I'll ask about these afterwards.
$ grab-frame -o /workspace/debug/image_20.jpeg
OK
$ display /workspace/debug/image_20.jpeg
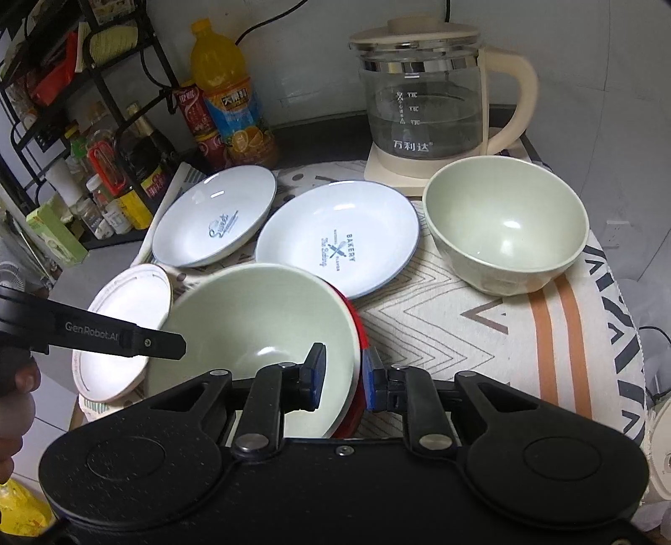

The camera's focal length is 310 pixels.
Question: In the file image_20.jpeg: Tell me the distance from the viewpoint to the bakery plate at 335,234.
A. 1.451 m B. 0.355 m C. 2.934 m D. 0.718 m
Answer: B

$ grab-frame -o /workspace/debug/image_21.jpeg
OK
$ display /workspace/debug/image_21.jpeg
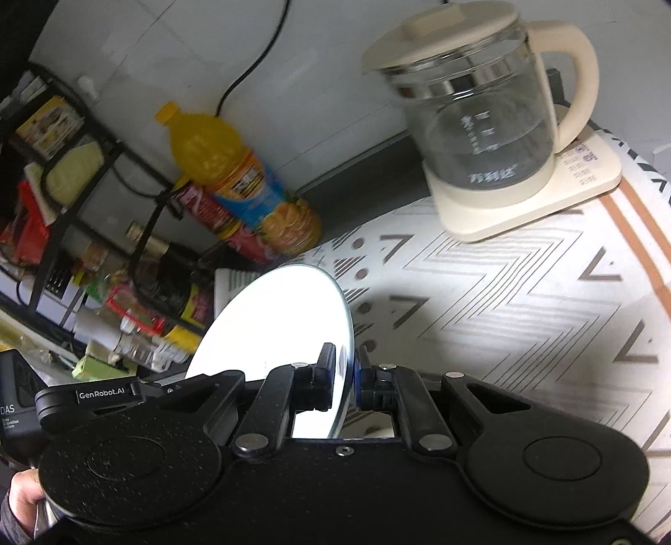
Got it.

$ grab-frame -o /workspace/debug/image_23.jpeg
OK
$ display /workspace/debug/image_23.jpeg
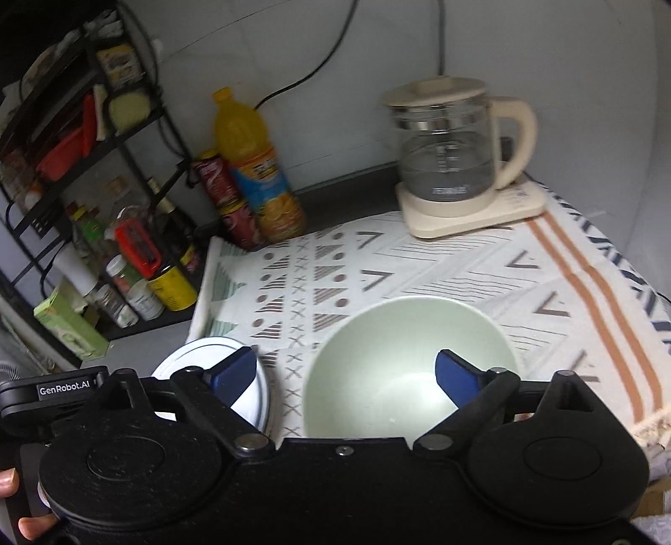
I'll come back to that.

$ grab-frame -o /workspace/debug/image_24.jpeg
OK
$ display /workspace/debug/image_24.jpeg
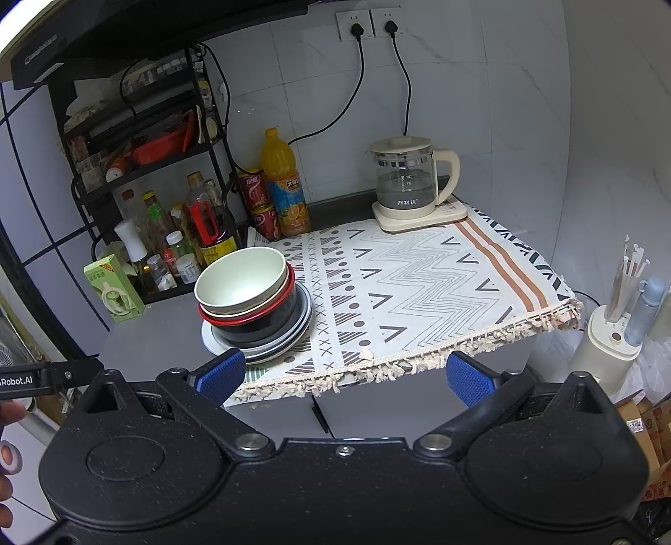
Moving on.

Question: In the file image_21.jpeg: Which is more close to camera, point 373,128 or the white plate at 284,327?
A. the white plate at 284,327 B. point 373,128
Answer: A

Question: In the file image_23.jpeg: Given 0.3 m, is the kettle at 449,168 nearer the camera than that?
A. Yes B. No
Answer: B

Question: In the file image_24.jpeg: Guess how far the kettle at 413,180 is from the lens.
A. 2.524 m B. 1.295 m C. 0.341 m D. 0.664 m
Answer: D

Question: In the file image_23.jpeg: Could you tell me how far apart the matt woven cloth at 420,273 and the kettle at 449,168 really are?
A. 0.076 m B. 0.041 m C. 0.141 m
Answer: C

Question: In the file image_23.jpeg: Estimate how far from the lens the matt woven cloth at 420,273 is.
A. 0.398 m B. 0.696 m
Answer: A

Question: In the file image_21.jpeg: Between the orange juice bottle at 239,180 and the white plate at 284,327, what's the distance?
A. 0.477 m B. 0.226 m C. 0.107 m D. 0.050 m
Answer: B

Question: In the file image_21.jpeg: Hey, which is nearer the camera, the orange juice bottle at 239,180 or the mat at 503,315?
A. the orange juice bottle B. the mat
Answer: B

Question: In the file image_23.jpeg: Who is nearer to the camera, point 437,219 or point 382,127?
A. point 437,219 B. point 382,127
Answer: A

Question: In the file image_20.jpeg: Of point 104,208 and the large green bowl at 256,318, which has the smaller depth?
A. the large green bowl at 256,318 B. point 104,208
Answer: A

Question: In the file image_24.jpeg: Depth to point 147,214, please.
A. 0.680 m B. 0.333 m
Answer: A

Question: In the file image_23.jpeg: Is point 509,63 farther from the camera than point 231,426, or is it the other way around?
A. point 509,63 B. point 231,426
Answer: A

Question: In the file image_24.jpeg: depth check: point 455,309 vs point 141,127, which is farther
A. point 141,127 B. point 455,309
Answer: A

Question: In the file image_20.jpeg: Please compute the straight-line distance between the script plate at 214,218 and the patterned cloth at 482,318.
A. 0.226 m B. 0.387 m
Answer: B

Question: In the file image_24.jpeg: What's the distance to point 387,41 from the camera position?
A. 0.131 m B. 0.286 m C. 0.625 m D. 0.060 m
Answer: C

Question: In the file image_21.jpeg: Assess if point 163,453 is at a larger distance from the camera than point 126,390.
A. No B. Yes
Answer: A

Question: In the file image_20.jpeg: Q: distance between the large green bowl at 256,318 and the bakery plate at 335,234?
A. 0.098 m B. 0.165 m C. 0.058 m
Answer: B

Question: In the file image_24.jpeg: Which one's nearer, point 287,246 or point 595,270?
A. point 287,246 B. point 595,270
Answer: A

